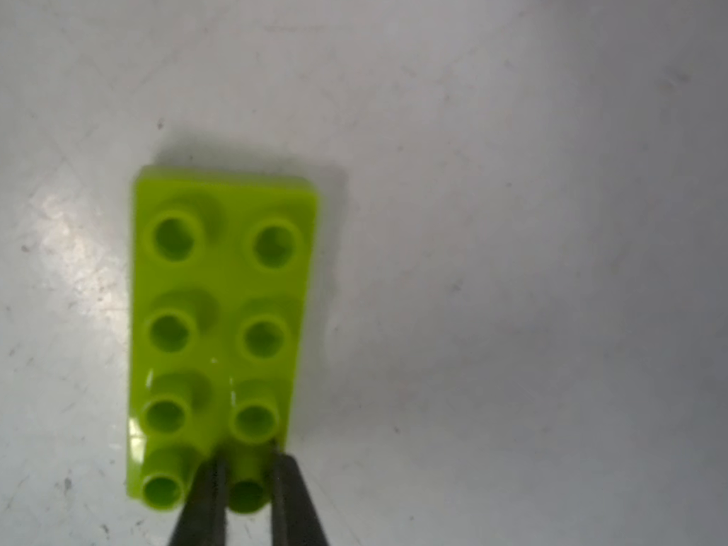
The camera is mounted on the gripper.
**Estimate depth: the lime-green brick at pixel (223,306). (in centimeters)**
8 centimeters

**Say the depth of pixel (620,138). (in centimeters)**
10 centimeters

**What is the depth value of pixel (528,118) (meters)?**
0.09 meters

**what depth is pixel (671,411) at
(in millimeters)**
121 millimeters

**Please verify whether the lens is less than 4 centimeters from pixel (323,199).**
Nope

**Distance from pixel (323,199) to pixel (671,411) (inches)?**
3 inches

